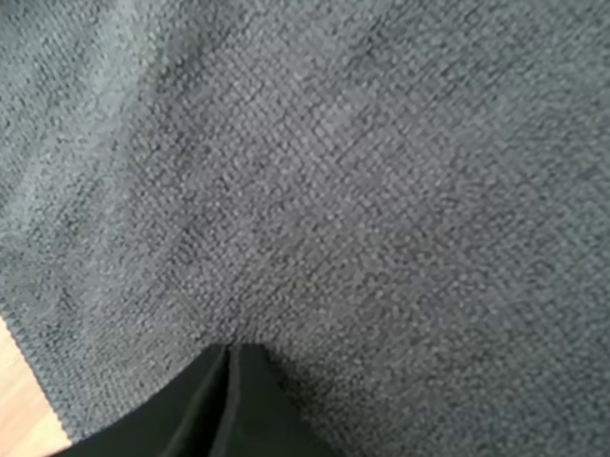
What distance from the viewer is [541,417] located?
3.74 inches

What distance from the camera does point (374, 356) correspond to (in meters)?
0.106

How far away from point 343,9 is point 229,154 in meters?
0.040

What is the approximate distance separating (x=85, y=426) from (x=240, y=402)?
0.265ft

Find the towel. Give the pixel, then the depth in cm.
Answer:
(385, 154), 10.1 cm

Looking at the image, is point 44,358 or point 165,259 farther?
point 44,358

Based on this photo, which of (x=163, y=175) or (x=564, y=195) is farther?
(x=163, y=175)

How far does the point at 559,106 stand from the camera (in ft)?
0.297

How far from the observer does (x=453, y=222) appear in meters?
0.098

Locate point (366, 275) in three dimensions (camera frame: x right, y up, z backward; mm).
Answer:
(13, -10, -105)

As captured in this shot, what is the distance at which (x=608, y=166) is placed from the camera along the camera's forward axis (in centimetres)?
8.9

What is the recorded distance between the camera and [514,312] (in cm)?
9.5

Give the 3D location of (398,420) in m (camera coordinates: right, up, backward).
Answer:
(0.020, -0.042, -0.105)

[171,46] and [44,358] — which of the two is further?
[44,358]

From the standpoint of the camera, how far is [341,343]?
0.354 ft

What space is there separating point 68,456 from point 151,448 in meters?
0.010

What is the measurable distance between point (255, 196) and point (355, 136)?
26 millimetres

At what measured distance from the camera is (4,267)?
0.147 metres
